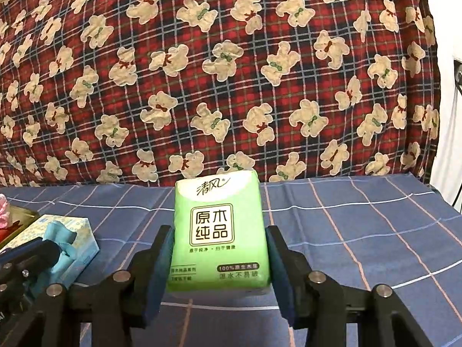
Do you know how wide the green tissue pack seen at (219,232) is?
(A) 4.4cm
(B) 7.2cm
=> (A)
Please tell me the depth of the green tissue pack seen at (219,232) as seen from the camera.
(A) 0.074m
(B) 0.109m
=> (B)
